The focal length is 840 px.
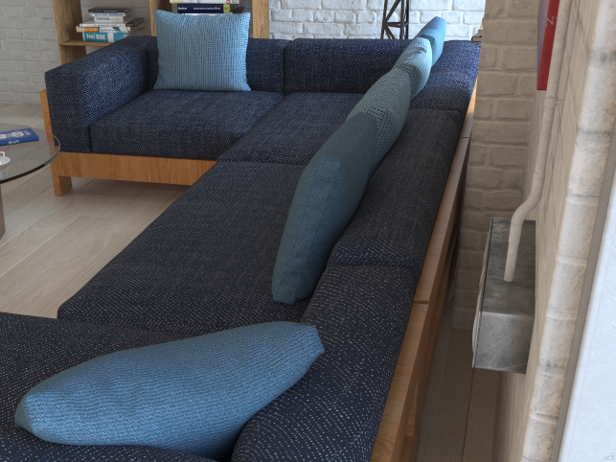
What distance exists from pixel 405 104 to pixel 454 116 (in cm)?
27

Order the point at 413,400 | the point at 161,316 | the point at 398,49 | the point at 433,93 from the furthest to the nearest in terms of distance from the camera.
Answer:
the point at 398,49
the point at 433,93
the point at 161,316
the point at 413,400

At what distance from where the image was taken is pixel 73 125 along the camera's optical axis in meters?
4.15

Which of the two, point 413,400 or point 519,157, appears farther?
point 519,157

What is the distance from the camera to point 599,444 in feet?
3.26

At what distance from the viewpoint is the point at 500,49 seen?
2661 mm

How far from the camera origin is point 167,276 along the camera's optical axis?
2.40 metres

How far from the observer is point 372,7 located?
5438 millimetres

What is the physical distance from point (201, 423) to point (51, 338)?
0.84 m

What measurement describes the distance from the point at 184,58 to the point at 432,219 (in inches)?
102

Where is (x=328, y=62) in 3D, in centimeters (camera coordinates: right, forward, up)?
(10, 458, 87)

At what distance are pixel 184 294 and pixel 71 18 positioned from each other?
3.91 meters

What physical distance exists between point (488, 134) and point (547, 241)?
1604 mm

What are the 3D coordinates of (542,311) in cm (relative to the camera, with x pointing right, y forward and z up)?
(30, 111, -11)

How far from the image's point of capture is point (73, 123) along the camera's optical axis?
415 cm

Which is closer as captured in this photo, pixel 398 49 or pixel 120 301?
pixel 120 301

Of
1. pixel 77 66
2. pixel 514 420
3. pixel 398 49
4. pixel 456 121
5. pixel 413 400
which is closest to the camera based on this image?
pixel 514 420

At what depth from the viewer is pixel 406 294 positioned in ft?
6.13

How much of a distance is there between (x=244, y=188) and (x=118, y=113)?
138cm

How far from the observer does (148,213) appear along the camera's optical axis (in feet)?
13.5

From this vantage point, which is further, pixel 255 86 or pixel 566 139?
pixel 255 86

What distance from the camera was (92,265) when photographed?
11.5 feet

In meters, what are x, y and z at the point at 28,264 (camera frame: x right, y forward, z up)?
(-1.20, 3.54, -0.14)
